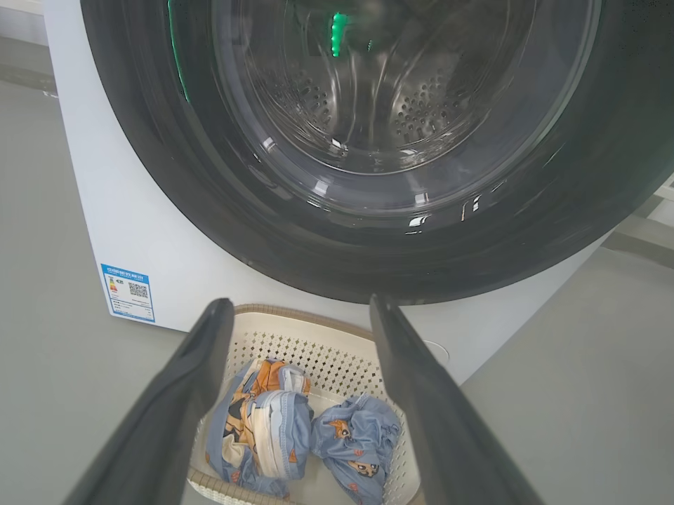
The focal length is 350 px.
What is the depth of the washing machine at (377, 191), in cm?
33.2
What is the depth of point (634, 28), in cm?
22.4
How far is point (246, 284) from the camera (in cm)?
45.2
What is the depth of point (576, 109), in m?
0.269
